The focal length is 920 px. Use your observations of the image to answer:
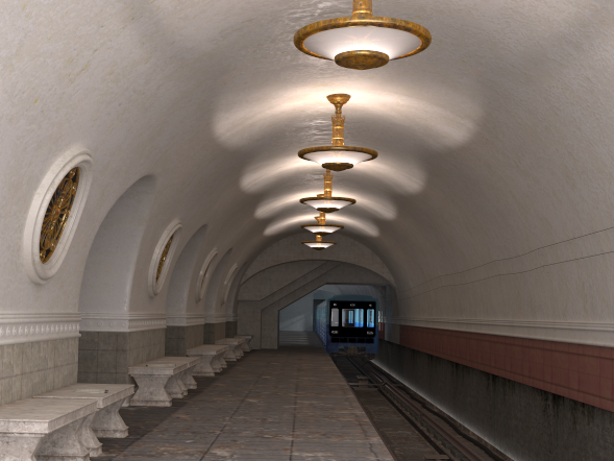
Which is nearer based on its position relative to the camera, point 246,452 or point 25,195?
point 25,195

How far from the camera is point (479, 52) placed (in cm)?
888

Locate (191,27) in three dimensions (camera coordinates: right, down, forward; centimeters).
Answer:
(-96, -169, 768)

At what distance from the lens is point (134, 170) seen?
32.7 feet

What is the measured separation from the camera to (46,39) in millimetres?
5920

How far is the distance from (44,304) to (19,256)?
0.99m

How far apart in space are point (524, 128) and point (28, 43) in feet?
19.4

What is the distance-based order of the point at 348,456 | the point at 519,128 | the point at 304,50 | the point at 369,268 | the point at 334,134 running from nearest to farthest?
the point at 304,50 < the point at 348,456 < the point at 519,128 < the point at 334,134 < the point at 369,268

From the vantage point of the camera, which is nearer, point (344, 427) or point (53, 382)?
point (53, 382)

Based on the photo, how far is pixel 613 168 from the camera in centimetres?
872

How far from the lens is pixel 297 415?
11.4 m

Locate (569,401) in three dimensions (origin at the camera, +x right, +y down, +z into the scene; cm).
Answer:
(330, 215, 1175)

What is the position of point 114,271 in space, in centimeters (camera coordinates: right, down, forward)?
(-256, 55, 1216)

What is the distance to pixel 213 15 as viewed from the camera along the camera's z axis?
25.2 feet

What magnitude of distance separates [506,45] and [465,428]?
11.9 meters

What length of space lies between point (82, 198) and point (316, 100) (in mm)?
4383

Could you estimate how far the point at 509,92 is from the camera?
9.44 metres

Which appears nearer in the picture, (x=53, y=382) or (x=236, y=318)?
(x=53, y=382)

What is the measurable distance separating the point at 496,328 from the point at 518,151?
5.53 metres

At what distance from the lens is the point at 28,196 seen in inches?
282

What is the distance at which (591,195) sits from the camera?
9.61 metres

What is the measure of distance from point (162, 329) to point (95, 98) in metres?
8.12

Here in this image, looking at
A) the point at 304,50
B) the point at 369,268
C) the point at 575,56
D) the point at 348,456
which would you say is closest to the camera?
the point at 304,50
